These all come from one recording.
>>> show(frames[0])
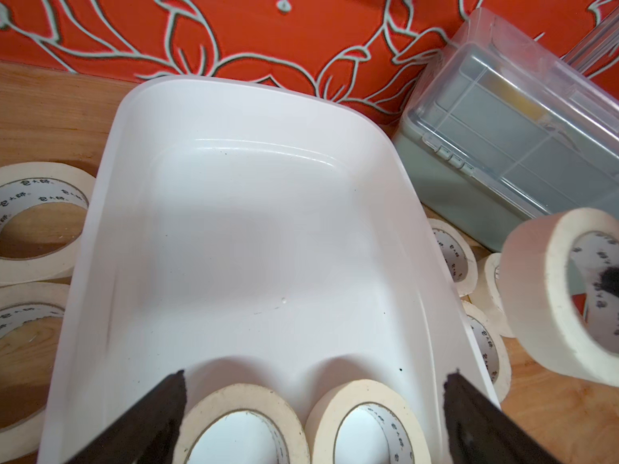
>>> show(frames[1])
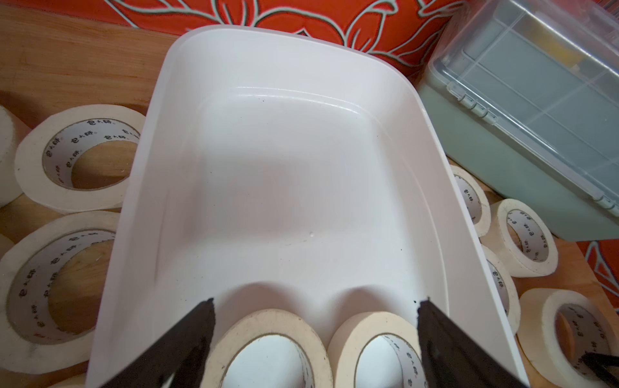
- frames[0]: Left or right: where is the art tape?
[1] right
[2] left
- 1
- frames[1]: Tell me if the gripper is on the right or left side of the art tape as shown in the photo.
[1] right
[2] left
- 2
